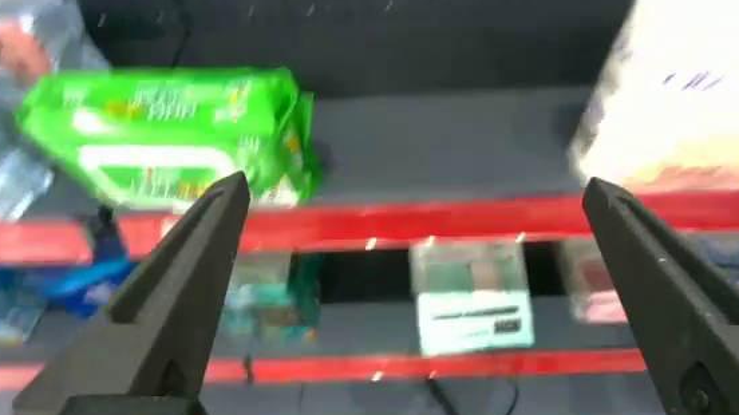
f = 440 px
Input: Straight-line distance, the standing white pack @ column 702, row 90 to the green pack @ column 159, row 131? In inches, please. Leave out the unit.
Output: 14.1
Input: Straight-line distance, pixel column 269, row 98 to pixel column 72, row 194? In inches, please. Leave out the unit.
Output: 8.8
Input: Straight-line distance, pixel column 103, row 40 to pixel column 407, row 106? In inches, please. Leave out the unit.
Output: 15.3
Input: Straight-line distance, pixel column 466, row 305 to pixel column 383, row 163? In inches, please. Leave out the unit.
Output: 14.5
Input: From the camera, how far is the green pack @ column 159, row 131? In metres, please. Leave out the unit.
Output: 0.303
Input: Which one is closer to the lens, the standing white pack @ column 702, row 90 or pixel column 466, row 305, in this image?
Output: standing white pack @ column 702, row 90
